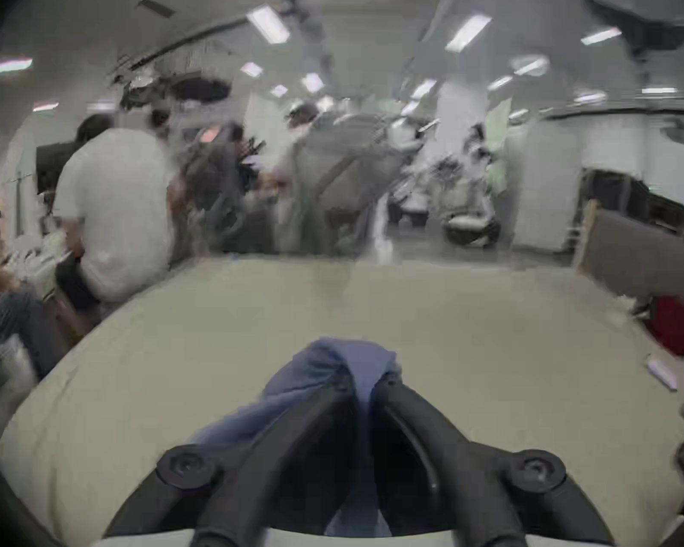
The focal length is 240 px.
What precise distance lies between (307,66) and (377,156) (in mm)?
6676

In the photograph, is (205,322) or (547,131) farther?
(547,131)

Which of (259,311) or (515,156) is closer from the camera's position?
(259,311)

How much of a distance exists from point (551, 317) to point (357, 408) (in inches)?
33.17

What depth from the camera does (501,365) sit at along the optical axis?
1.470 feet

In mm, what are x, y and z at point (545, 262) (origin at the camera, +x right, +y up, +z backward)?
(2660, 129, -2450)

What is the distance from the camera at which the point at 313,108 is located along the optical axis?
1.172m

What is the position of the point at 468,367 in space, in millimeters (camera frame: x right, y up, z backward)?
(270, -208, -457)

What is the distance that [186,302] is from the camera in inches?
27.15

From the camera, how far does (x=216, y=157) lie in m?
1.120

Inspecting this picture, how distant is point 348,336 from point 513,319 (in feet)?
1.634

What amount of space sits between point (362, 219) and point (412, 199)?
9.656 feet

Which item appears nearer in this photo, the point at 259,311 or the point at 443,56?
the point at 259,311

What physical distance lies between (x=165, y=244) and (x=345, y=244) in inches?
32.25

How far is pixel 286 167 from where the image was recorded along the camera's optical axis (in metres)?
0.874

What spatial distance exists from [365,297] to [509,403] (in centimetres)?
50.5

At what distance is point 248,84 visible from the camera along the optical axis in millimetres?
5002

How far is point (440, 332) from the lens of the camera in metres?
0.580

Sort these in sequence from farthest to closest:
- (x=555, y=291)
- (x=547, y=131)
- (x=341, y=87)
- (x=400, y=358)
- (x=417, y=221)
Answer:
(x=341, y=87), (x=417, y=221), (x=547, y=131), (x=555, y=291), (x=400, y=358)

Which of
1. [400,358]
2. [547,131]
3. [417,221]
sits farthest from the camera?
[417,221]

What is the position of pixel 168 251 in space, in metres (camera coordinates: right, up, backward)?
(-0.779, 0.089, -0.923)

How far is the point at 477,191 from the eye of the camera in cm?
259.1

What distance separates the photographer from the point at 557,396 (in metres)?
0.331
